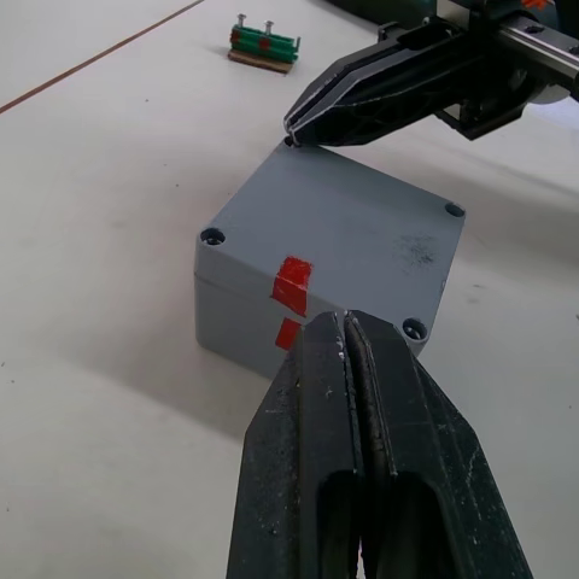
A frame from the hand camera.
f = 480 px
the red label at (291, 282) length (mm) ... 15
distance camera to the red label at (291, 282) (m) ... 0.14
